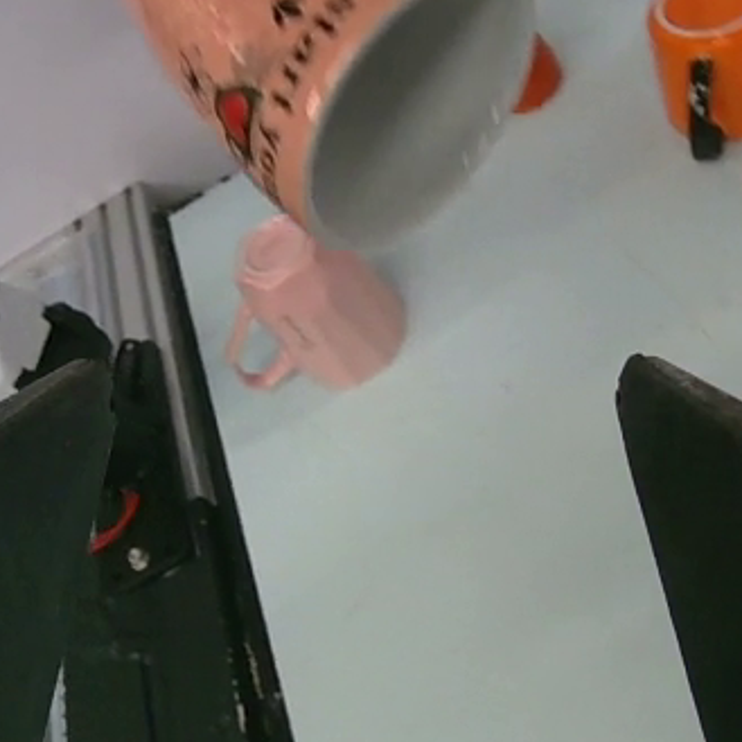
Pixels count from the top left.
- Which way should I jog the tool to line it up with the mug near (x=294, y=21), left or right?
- Left for the mug near (x=294, y=21).
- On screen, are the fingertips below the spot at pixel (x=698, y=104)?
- Yes.
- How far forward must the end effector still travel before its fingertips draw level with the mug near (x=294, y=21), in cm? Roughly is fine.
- The mug near (x=294, y=21) is 6 centimetres ahead.
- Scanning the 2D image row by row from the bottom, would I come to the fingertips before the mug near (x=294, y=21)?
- Yes.
